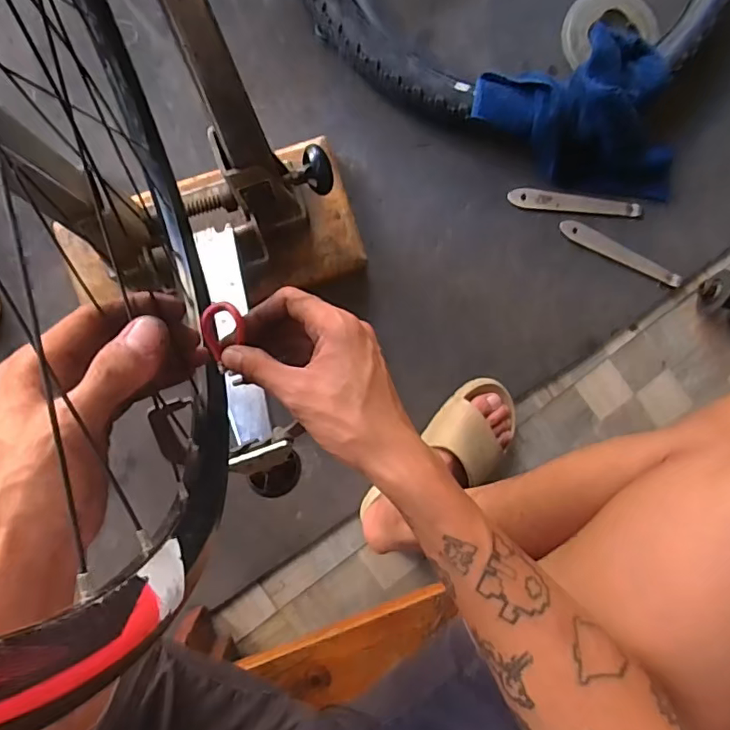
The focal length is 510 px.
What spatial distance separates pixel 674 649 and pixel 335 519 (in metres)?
0.484

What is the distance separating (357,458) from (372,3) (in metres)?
0.703

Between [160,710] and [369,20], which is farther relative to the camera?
[369,20]

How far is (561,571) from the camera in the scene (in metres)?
0.389

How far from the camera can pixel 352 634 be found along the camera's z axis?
0.518 m

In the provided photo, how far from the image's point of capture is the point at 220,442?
0.337 metres

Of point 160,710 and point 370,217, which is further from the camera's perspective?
point 370,217

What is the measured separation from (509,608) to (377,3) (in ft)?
2.595

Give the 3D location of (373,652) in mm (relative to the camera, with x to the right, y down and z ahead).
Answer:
(9, 288, 514)

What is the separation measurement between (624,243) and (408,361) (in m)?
0.375

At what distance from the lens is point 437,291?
2.471 feet

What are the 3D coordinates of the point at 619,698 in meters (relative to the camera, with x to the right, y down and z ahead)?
(0.141, 0.184, 0.284)

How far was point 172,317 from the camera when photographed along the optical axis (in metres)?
0.308

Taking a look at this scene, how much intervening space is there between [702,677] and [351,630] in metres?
0.312

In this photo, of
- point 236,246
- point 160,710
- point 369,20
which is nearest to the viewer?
point 160,710

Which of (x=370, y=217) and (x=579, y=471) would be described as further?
(x=370, y=217)

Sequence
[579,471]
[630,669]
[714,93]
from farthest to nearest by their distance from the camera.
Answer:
[714,93]
[579,471]
[630,669]

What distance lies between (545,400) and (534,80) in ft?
1.451

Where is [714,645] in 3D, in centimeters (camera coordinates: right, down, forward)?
(20.7, 16.7, 30.4)

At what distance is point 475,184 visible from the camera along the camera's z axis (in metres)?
0.750

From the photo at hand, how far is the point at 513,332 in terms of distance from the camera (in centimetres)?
73.7

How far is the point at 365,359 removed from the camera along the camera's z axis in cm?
32.3

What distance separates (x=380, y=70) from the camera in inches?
27.24
